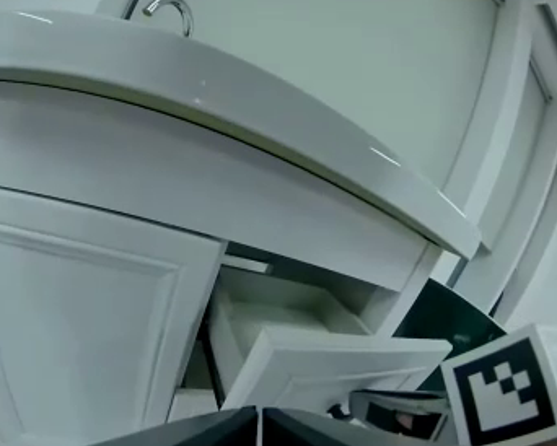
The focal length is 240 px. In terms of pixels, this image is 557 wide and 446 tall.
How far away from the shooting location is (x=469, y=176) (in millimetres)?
1200

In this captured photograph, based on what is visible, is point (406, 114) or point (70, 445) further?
point (406, 114)

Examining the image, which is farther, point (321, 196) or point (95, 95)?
point (321, 196)

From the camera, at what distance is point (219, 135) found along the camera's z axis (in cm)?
21.5

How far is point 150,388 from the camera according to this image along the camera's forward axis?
0.250m

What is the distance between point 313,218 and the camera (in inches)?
10.73

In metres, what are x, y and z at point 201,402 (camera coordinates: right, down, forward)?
(-0.110, 0.252, 0.276)

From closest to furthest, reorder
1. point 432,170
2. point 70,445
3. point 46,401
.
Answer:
point 46,401, point 70,445, point 432,170

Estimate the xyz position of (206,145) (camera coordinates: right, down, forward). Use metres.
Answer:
(-0.062, -0.069, 0.214)

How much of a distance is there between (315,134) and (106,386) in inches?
14.80

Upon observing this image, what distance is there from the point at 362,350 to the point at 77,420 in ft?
1.357

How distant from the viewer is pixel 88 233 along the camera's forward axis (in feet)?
0.627

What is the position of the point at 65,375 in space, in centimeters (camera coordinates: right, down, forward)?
(-26.8, 17.5, 20.2)

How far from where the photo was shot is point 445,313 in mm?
588

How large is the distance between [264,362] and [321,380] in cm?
6.6

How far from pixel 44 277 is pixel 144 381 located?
0.180m

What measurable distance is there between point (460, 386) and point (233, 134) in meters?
0.248

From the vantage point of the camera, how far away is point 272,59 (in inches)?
33.07

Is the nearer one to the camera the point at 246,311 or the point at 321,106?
the point at 321,106

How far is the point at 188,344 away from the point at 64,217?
19.4 centimetres

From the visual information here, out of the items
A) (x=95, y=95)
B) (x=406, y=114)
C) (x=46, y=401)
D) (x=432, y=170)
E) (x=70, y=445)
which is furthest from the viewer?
(x=432, y=170)

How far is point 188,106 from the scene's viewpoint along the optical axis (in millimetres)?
172

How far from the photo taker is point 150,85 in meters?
0.156
